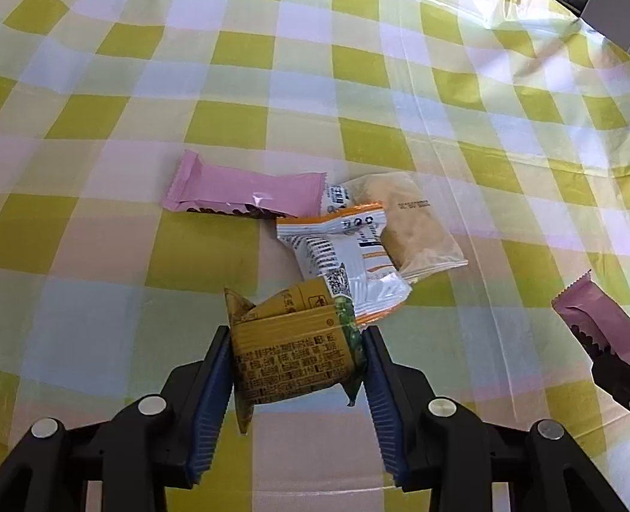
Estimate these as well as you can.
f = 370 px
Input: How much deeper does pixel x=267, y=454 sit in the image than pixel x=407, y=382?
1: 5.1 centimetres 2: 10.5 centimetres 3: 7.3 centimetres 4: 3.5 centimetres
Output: 1: 5.1 centimetres
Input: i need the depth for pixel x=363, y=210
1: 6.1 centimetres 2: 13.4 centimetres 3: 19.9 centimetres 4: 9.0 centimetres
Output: 3: 19.9 centimetres
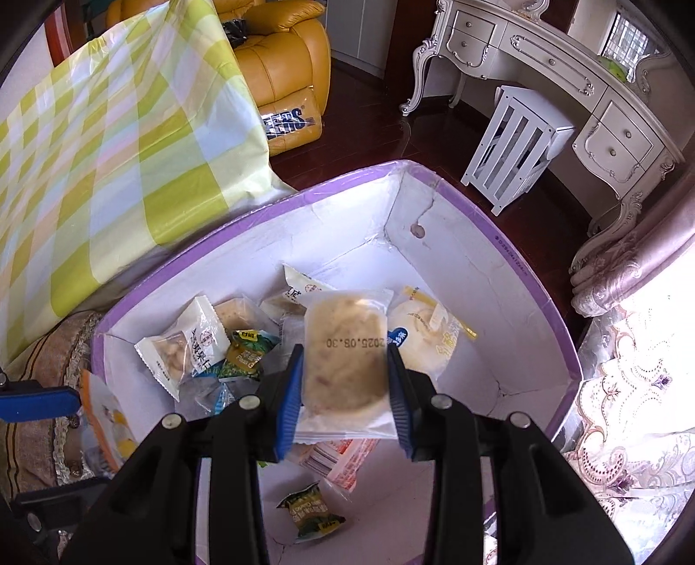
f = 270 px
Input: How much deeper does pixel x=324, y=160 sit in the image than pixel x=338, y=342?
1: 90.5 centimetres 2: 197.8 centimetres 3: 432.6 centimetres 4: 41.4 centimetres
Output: 1: 90.5 centimetres
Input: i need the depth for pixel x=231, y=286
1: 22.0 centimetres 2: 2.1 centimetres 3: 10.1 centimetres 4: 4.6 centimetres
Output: 1: 22.0 centimetres
